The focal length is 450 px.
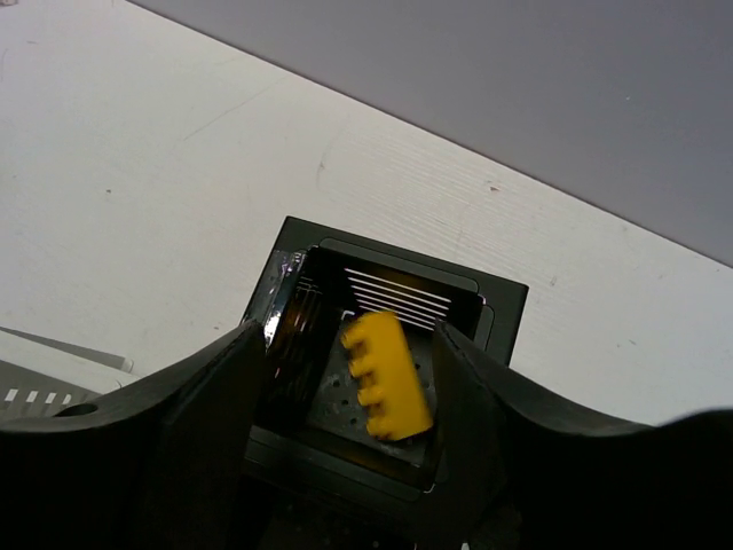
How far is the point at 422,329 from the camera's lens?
0.855 ft

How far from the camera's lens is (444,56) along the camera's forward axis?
28.5cm

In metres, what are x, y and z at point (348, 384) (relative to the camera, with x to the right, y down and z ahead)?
(-0.011, 0.060, 0.262)

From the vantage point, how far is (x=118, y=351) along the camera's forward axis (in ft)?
1.045

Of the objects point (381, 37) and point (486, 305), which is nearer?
point (486, 305)

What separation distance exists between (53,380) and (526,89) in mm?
291

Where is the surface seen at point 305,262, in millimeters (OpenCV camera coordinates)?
(-26, -8, 190)

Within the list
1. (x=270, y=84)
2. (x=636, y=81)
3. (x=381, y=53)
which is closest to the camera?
(x=636, y=81)

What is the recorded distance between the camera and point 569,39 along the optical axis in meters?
0.230

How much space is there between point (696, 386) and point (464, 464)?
25.8 cm

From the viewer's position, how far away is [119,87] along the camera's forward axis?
1.296ft

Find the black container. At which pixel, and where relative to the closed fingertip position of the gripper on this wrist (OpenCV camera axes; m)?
(304, 264), offset (-0.020, -0.024, 0.040)

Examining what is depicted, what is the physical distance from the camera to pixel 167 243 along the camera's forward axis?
34.3cm

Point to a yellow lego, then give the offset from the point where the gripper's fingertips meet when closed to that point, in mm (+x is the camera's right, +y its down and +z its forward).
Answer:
[389,378], offset (18, 31, 70)

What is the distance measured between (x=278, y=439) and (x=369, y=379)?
68 mm

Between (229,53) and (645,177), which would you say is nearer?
(645,177)

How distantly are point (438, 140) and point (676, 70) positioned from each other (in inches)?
6.66

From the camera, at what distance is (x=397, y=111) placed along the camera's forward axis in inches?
14.11

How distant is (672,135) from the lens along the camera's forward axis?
245mm
